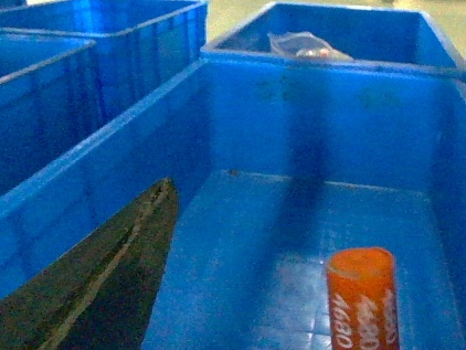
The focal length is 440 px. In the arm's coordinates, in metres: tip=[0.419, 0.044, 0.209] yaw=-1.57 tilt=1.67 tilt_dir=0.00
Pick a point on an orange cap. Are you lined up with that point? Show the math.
Orange cap: at (362, 315)
Where the gripper would land if lowered straight down: below the image
Gap right in the image: about 0.027 m
Gap up in the image: about 0.085 m
Image right, in the arm's axes = (cos(yaw), sin(yaw)) = (cos(-1.57), sin(-1.57)) = (0.001, -1.000)
Image up, in the arm's axes = (-sin(yaw), cos(yaw)) = (1.000, 0.001)
Move = gap right * image right + gap up * image up = 0.027 * (0.001, -1.000) + 0.085 * (1.000, 0.001) = (0.085, -0.027) m
New position = tip + move = (0.419, 0.044) + (0.085, -0.027) = (0.504, 0.017) m
Distance to move = sqrt(0.085^2 + (-0.027)^2) = 0.089 m
Lined up (within 0.02 m)? 0.089 >= 0.02, so no
